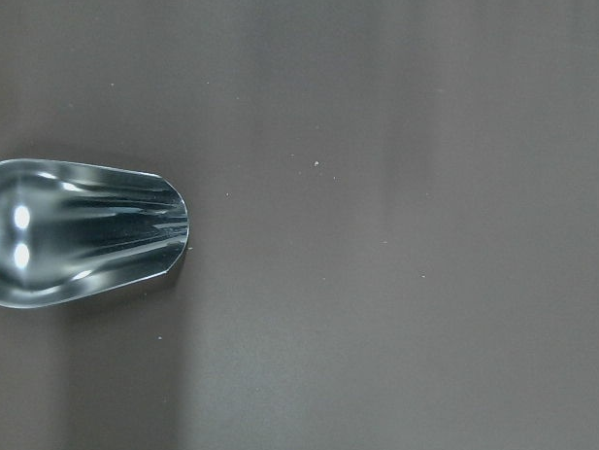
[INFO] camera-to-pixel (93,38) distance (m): 0.330
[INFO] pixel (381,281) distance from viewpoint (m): 0.352
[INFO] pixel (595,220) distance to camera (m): 0.358
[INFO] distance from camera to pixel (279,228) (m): 0.346
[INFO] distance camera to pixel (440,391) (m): 0.359
